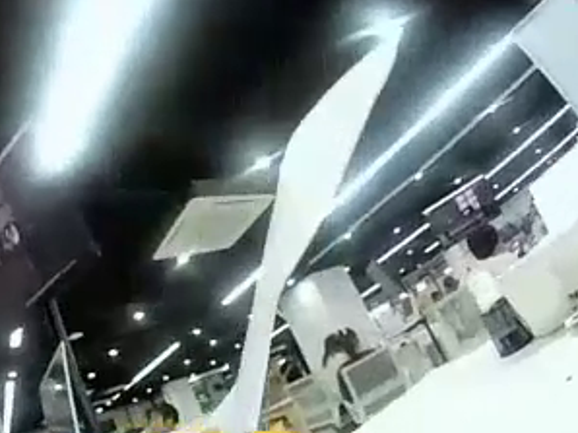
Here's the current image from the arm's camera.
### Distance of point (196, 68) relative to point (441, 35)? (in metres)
I'd say 2.326 metres.

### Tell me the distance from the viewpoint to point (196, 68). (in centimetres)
About 249.3 centimetres from the camera.

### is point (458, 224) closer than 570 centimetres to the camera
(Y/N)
Y

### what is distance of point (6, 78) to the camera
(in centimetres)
It's about 175.2 centimetres away.

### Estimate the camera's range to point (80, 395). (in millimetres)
Point (80, 395) sits about 659 millimetres away.

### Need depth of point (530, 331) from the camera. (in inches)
Looks like 25.7 inches.

